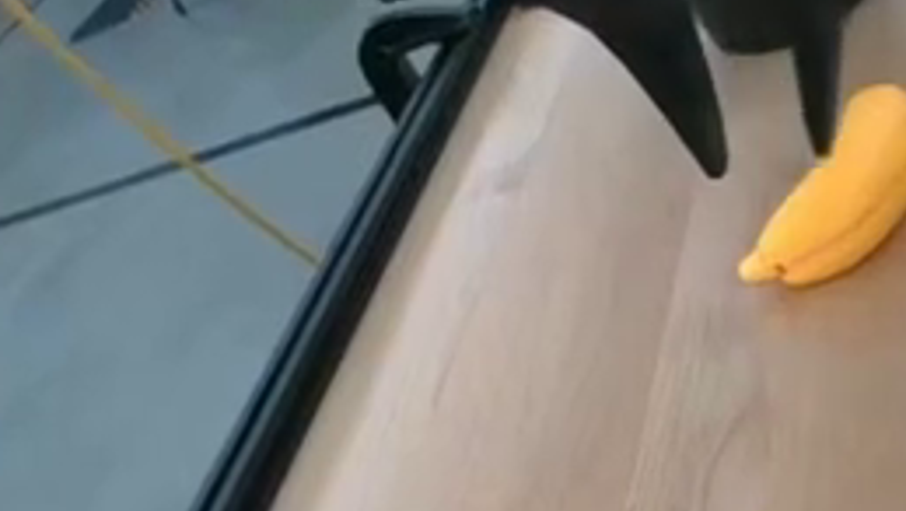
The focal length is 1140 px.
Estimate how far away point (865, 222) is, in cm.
37.9
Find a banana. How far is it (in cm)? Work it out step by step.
Pixel: (841, 215)
Opposite edges: (808, 174), (889, 229)
Size in the image = √((889 - 808)² + (229 - 174)²) = 98 px
True size ≈ 3.3 cm
Depth = focal length · true size / size in the image = 1140 · 3.3 / 98 = 38.4 cm
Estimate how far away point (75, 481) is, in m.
2.279
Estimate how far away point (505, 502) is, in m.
0.386
